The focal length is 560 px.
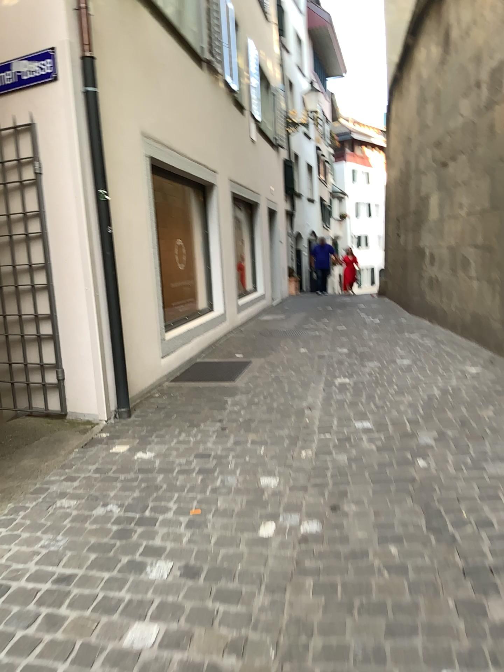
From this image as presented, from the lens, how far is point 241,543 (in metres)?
2.34

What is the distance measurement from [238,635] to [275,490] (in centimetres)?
105

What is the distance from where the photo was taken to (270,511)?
260cm

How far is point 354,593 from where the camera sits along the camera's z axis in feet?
6.45

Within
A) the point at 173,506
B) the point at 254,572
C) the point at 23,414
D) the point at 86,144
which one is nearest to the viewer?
the point at 254,572

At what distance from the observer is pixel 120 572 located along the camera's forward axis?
2145 millimetres

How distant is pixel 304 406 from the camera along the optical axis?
13.8ft

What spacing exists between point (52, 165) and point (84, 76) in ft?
2.12

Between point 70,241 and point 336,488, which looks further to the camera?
point 70,241

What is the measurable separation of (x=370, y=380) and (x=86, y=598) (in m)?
3.24

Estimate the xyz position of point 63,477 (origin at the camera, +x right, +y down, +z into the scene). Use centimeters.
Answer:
(-103, 82, 307)

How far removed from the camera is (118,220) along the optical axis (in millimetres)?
4367

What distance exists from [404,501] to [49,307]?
2.84 m

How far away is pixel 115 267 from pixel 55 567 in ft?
7.97

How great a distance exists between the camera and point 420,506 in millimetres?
2525

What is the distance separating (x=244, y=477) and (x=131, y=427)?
125 centimetres

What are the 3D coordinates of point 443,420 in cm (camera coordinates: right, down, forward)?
(124, 59, 361)

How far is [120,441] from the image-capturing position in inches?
144

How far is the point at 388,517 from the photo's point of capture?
2.46m

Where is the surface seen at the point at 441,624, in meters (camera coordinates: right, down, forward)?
(0.60, 0.94, 1.77)

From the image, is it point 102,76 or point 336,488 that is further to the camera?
point 102,76

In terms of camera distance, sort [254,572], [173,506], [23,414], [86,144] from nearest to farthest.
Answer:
[254,572] < [173,506] < [86,144] < [23,414]
